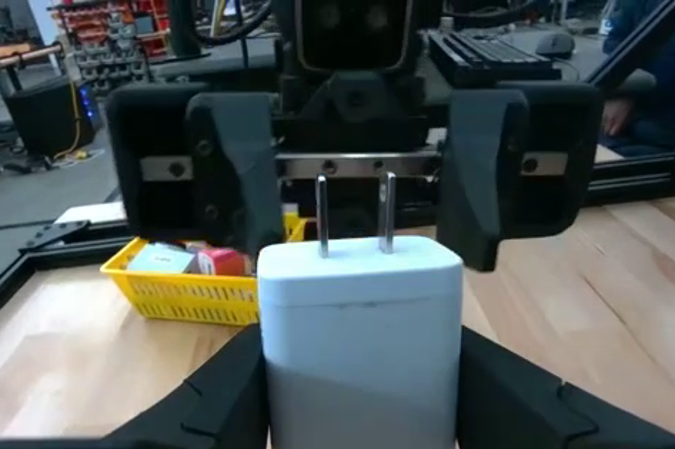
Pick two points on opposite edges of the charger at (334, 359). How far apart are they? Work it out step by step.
Real span ≈ 3.6 cm
Endpoints: (265, 366), (460, 348)
Span in the image = sqrt((460 - 265)^2 + (366 - 348)^2) = 196 px
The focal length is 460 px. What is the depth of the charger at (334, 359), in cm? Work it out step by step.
Depth = focal length * real span / span in the image = 460 * 3.6 / 196 = 8.4 cm
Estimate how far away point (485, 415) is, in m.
0.081
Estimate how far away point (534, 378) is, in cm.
7.5
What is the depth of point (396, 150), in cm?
18.1
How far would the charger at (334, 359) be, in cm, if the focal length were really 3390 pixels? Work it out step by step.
Depth = focal length * real span / span in the image = 3390 * 3.6 / 196 = 62.3 cm
